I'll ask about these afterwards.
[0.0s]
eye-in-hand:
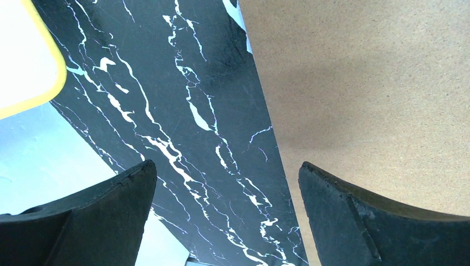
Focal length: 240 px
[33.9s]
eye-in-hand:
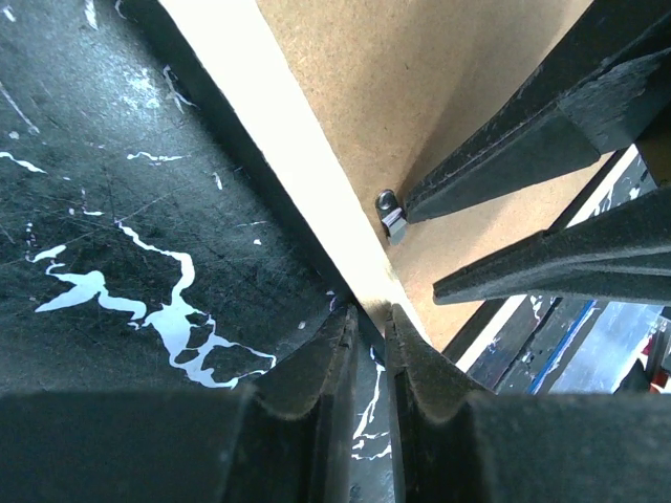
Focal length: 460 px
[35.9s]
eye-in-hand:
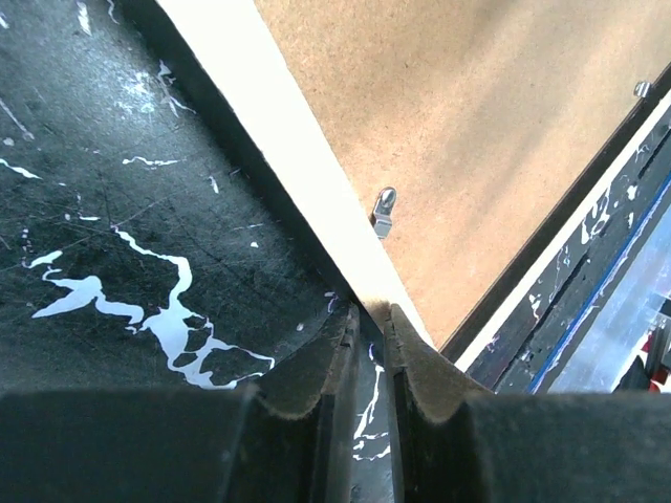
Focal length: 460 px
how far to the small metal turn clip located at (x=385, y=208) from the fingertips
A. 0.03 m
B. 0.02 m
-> A. 0.03 m
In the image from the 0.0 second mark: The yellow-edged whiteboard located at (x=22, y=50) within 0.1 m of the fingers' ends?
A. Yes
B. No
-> B. No
